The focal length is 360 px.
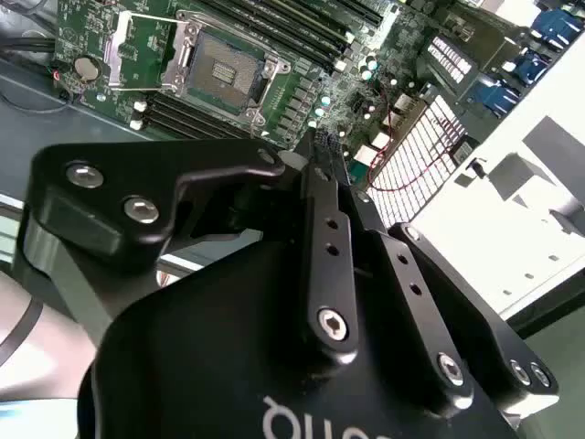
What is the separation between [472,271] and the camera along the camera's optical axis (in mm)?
492

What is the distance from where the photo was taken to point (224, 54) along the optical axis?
31.1 centimetres

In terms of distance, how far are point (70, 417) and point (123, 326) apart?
1.406 ft

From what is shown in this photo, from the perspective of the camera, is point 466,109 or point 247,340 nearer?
point 247,340

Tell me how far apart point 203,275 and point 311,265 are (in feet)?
0.077

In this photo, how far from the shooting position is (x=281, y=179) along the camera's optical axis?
0.122 metres

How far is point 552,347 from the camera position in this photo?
5.786 ft

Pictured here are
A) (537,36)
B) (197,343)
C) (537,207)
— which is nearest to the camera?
(197,343)

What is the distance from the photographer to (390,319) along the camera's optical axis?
0.289 ft

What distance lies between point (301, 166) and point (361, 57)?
21.5cm

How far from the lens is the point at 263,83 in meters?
0.326

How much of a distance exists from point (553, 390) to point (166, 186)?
0.353ft

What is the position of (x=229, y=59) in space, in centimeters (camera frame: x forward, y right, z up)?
(31.3, -5.3, 13.7)

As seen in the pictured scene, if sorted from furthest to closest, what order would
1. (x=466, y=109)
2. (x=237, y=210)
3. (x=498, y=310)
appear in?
(x=498, y=310) > (x=466, y=109) > (x=237, y=210)

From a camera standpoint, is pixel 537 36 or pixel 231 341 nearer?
pixel 231 341

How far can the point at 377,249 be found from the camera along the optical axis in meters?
0.105

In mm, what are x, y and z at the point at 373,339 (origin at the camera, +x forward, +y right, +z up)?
(83, 19, -28)

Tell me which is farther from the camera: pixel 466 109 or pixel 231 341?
pixel 466 109

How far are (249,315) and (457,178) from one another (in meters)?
0.175

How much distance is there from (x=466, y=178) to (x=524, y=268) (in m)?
0.363

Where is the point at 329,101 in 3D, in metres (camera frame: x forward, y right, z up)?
(0.326, 0.035, 0.104)

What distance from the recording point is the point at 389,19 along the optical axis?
0.948 feet

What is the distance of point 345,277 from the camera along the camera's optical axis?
3.28 inches
